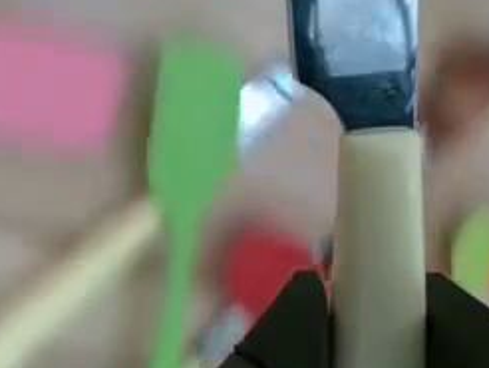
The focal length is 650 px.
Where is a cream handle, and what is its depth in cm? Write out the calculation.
Location: (22, 325)
Edge pixels: (36, 279), (73, 316)
Span in pixels = sqrt((73 - 36)^2 + (316 - 279)^2) = 52 px
True span ≈ 2.1 cm
Distance = focal length * true span / span in pixels = 650 * 2.1 / 52 = 26.2 cm
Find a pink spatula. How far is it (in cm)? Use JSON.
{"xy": [22, 84], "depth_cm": 21.2}
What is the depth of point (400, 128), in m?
0.098
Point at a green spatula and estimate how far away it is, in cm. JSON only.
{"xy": [199, 74], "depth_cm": 23.9}
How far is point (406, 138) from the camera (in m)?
0.097
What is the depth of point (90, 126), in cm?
23.3
